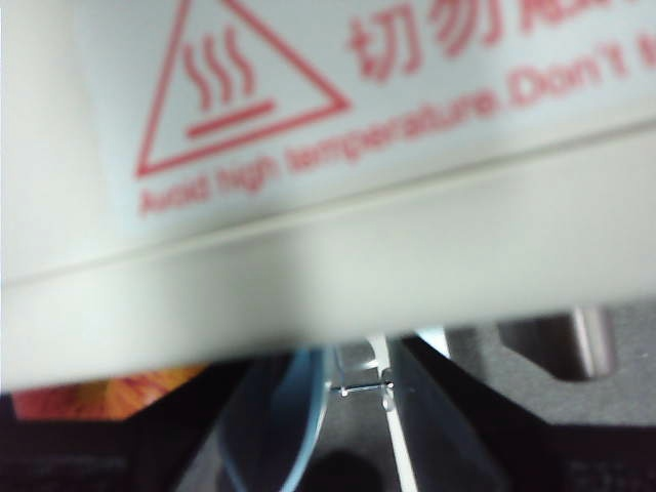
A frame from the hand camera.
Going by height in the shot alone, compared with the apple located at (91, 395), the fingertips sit higher.
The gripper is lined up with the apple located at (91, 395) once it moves 6.4 cm left and 0.8 cm down.
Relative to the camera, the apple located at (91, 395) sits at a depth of 12.1 cm.
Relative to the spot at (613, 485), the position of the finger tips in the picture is higher.
